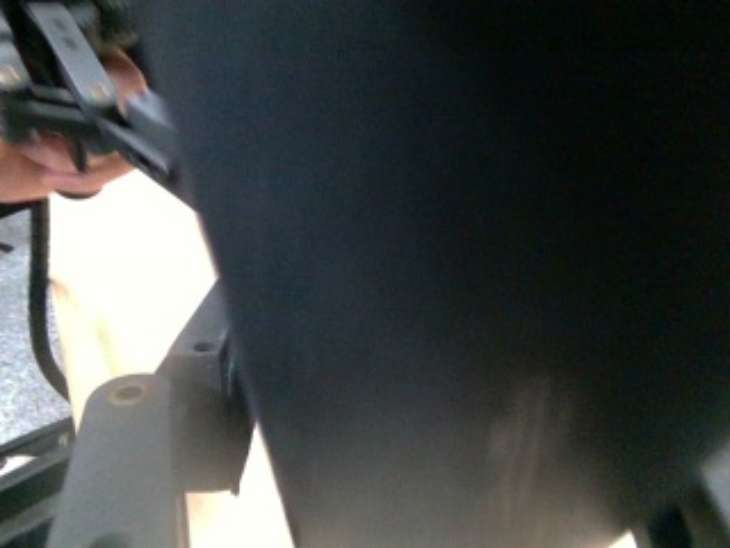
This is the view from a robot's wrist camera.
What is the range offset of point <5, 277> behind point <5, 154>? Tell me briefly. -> Point <5, 277> is farther from the camera than point <5, 154> by 118.1 centimeters.
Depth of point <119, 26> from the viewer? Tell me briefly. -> From the viewpoint of this photo, point <119, 26> is 17.9 centimeters away.
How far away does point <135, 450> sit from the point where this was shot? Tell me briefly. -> The z-distance from the camera to point <135, 450> is 5.9 centimeters.
